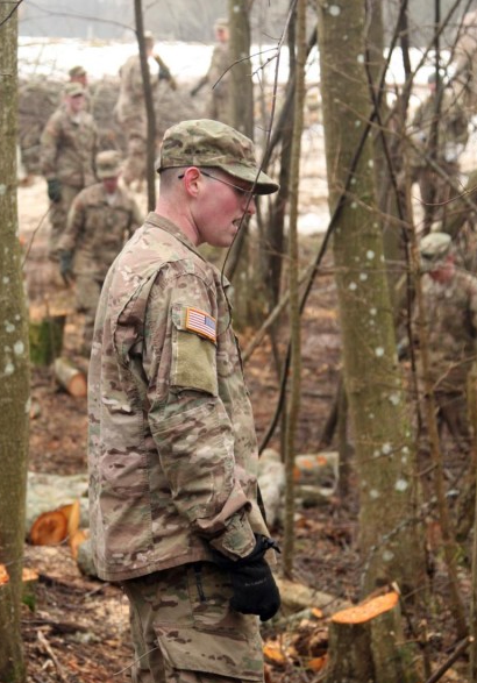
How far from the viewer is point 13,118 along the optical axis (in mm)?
4731

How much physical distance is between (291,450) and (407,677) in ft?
6.03

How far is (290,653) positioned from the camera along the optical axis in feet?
19.9

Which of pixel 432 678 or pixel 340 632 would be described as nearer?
pixel 432 678

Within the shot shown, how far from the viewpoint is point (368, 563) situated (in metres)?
6.29

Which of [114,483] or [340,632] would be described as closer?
[114,483]

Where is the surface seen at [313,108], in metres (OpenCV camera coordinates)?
(1.54, -4.78, 22.95)

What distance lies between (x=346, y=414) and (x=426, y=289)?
1437 millimetres

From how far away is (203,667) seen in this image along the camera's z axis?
2944 mm

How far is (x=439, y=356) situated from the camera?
1003 centimetres

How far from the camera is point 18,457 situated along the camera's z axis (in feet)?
15.8

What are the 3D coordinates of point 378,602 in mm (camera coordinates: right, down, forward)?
(700, 1299, 5445)

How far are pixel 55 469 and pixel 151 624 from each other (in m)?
6.85

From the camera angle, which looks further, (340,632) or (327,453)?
(327,453)

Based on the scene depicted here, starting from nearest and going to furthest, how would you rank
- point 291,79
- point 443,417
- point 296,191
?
1. point 296,191
2. point 291,79
3. point 443,417

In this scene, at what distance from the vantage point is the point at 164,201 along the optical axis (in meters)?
3.28

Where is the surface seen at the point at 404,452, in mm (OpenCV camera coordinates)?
(975, 650, 6463)

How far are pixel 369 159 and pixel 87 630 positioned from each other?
3099 mm

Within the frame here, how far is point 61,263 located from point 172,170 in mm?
10626

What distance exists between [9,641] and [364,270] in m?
2.83

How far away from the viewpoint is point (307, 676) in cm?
587

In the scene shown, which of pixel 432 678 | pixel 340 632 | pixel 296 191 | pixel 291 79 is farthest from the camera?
pixel 291 79

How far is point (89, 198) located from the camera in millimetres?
13163
